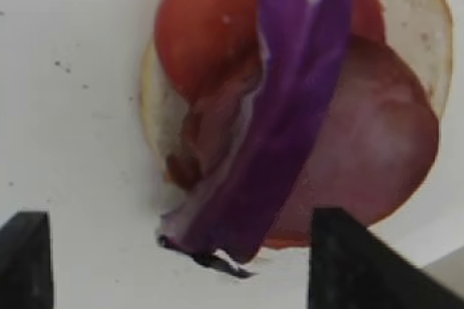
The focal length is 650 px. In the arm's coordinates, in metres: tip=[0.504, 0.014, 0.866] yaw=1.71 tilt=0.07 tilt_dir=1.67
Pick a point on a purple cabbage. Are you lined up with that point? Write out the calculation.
Purple cabbage: at (227, 214)
Spot straight below the gripper: (163, 133)
Gap right in the picture ≈ 0.015 m
Gap up in the picture ≈ -0.015 m
Picture right, in the arm's axes = (cos(yaw), sin(yaw)) = (cos(1.71), sin(1.71)) = (-0.139, 0.990)
Picture up, in the arm's axes = (-sin(yaw), cos(yaw)) = (-0.990, -0.139)
Move = gap right · picture right + gap up · picture up = 0.015 · (-0.139, 0.990) + (-0.015) · (-0.990, -0.139) = (0.013, 0.017) m
Goal = tip + move = (0.504, 0.014) + (0.013, 0.017) = (0.517, 0.031) m
Length of the move = √(0.013² + 0.017²) = 0.021 m
Lined up (within 0.02 m)? 0.021 ≥ 0.02, so no
